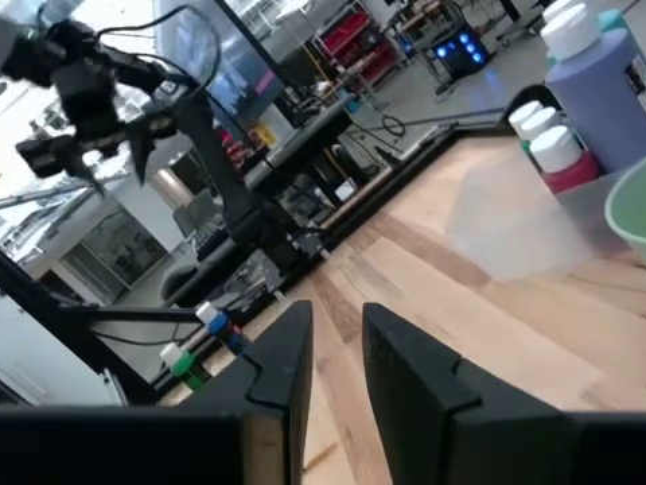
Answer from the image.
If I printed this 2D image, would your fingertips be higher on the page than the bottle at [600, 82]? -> No.
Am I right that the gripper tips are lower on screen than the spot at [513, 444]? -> No.
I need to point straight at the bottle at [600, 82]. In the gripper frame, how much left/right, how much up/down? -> Right 18.5 cm and up 5.7 cm.
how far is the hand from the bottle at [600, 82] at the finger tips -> 28.1 cm.
